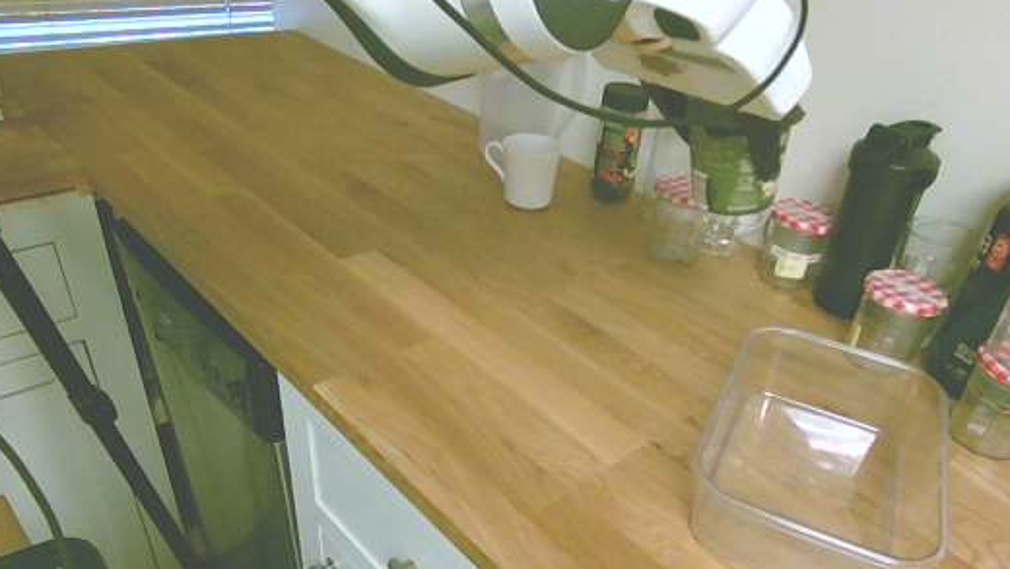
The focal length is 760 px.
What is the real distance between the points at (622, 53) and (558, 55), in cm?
19.0
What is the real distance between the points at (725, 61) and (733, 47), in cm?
3.7
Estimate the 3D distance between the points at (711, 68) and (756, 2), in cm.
5.7
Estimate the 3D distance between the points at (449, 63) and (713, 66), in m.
0.183
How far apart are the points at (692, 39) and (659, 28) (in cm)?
2.5
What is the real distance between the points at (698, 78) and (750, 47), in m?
0.077
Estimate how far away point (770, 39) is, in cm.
46.5
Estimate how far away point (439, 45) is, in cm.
43.4
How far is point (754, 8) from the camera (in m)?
0.462
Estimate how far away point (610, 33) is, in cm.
41.2
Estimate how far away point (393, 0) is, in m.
0.427
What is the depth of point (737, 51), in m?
0.463
